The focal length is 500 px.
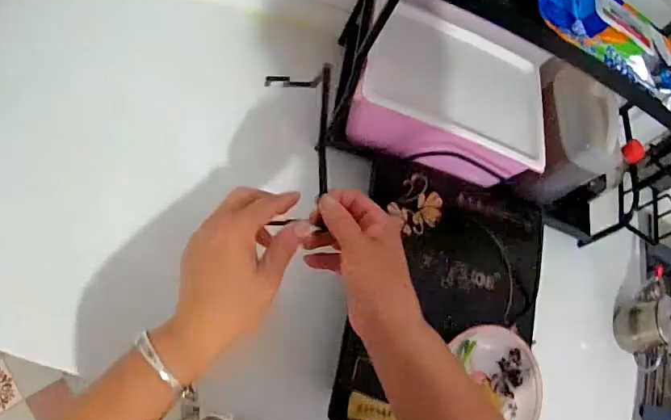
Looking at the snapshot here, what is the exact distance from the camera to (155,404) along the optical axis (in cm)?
30.0

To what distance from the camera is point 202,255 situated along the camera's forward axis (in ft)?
1.148

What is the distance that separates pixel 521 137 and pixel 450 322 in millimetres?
277

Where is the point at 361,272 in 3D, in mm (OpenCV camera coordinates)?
(20, 47, 376)

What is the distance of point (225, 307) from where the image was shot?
33.7 cm

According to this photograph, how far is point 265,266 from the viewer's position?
1.174ft

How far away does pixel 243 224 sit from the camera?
361 millimetres

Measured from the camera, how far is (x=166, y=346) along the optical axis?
0.319 m

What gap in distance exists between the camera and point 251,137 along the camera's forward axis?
0.681m

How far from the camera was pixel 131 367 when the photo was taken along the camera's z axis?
11.96 inches

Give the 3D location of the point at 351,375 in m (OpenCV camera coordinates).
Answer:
(0.021, 0.189, 0.552)

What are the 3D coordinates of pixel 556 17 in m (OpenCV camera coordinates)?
(0.267, -0.231, 0.517)

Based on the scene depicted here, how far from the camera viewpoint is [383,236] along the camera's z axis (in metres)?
0.400
